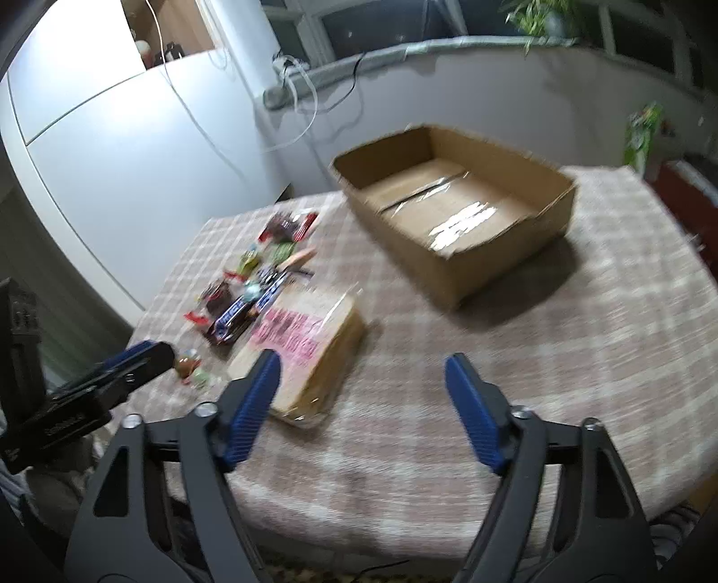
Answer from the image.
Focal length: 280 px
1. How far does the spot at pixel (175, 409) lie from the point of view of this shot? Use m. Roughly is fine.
0.22 meters
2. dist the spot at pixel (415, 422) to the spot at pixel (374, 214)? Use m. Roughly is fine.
0.17 meters
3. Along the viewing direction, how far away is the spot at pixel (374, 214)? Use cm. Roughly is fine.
24 centimeters
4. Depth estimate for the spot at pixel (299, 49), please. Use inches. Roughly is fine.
39 inches
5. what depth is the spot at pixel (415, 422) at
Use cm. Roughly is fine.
16 centimeters
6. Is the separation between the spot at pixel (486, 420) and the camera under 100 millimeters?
Yes
